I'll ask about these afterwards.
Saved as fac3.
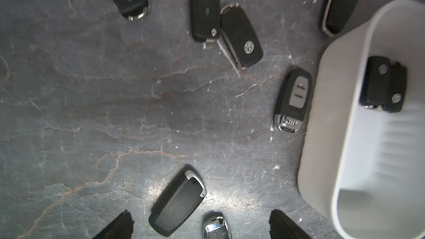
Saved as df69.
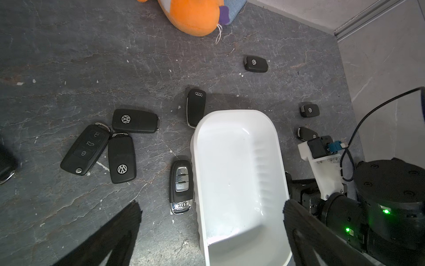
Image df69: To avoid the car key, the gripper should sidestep right.
